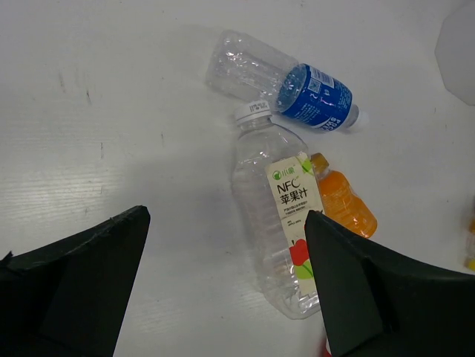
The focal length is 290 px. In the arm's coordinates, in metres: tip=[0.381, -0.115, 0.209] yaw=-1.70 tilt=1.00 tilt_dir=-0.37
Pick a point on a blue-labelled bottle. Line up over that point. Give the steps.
Blue-labelled bottle: at (248, 70)
Where the gripper would land: (174, 207)
Offset right in the image ≈ 0.068 m
Offset up in the image ≈ 0.148 m
Image right, in the arm's axes = (cos(yaw), sin(yaw)) = (cos(-1.70), sin(-1.70)) = (-0.129, -0.992)
Image up, in the arm's axes = (-sin(yaw), cos(yaw)) = (0.992, -0.129)
Move = offset right · image right + offset up · image up = 0.068 · (-0.129, -0.992) + 0.148 · (0.992, -0.129) = (0.138, -0.087) m
New position = tip + move = (0.381, -0.115) + (0.138, -0.087) = (0.519, -0.202) m
Distance to move = √(0.138² + (-0.087)²) = 0.163 m
Lined up to begin with (within 0.02 m)? 0.163 ≥ 0.02, so no
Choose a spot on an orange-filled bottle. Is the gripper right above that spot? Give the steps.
Orange-filled bottle: at (344, 206)
Where the gripper would land: (174, 207)
Offset right in the image ≈ 0.188 m
Offset up in the image ≈ 0.002 m
Image right, in the arm's axes = (cos(yaw), sin(yaw)) = (cos(-1.70), sin(-1.70)) = (-0.129, -0.992)
Image up, in the arm's axes = (-sin(yaw), cos(yaw)) = (0.992, -0.129)
Move = offset right · image right + offset up · image up = 0.188 · (-0.129, -0.992) + 0.002 · (0.992, -0.129) = (-0.022, -0.187) m
New position = tip + move = (0.381, -0.115) + (-0.022, -0.187) = (0.359, -0.302) m
Distance to move = √((-0.022)² + (-0.187)²) = 0.188 m
Lined up (within 0.02 m)? 0.188 ≥ 0.02, so no
